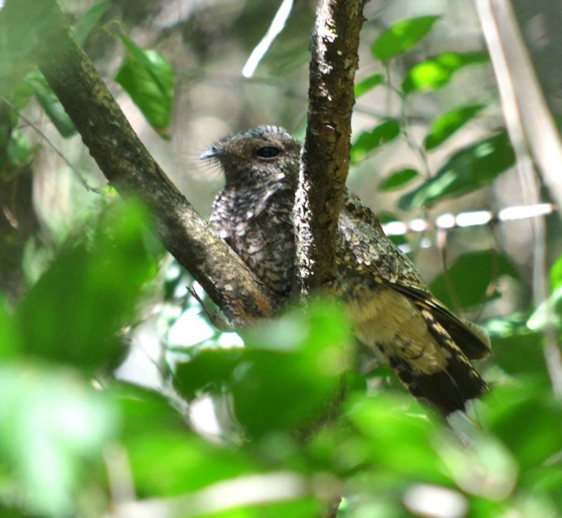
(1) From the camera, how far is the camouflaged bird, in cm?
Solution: 49.6
